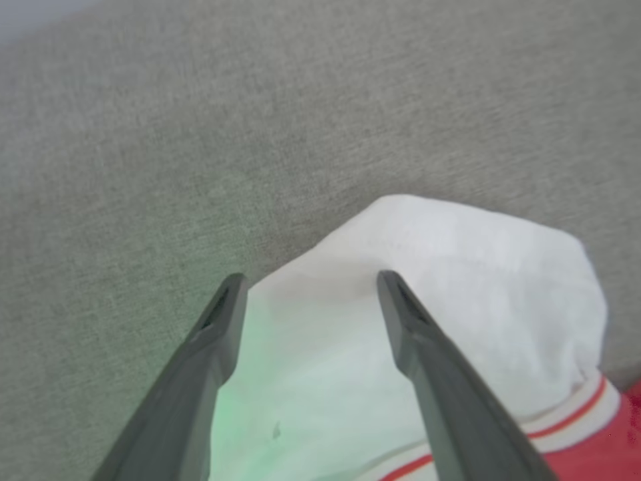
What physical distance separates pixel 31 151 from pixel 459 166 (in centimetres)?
18.7

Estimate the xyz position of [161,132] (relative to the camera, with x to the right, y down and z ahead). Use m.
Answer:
(-0.068, -0.046, 0.136)

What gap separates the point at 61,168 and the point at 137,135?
0.035 m

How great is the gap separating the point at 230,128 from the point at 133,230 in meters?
0.059

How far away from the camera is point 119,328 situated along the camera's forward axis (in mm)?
132

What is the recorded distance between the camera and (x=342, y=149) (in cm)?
14.4

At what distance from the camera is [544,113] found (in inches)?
6.17

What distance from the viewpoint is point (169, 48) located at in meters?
0.139

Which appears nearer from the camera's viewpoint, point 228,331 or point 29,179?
point 228,331

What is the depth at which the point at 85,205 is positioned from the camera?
0.132 meters

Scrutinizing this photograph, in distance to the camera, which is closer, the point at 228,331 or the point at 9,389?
the point at 228,331

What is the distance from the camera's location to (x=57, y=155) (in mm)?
132

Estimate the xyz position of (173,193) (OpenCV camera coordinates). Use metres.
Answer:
(-0.062, -0.020, 0.135)

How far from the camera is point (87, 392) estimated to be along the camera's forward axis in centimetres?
13.1

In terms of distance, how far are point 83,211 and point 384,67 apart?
0.480 feet

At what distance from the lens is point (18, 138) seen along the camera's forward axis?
5.15 inches

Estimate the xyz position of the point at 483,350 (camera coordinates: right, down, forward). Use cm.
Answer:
(6.7, 4.5, 13.6)

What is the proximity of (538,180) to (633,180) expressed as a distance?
5.6 centimetres

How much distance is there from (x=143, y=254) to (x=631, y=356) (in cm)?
23.7

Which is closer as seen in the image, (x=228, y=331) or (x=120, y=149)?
(x=228, y=331)

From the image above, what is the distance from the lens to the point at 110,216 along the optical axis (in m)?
0.133
